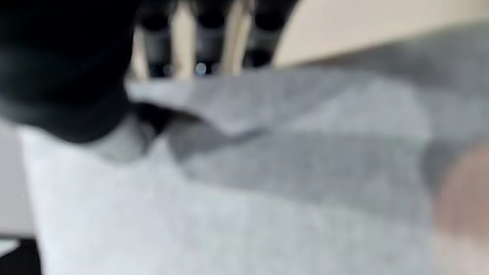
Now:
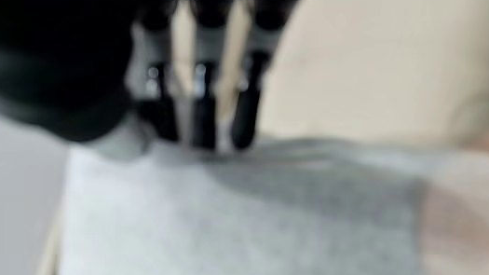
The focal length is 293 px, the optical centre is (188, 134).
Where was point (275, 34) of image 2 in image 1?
on the gripper
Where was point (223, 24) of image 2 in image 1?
on the gripper
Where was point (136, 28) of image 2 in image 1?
on the gripper
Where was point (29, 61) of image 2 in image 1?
on the gripper
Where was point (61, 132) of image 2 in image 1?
on the gripper
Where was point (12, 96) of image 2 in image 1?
on the gripper
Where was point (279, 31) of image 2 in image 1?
on the gripper
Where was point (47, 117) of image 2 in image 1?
on the gripper
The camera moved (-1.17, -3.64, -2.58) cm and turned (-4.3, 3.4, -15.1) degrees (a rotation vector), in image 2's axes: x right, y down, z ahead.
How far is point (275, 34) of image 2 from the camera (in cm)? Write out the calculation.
In image 1: it moves with the camera, so can't triangulate
Depth by eye: about 9.4 cm
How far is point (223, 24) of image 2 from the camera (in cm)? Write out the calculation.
In image 1: it moves with the camera, so can't triangulate
Depth by eye: about 9.4 cm
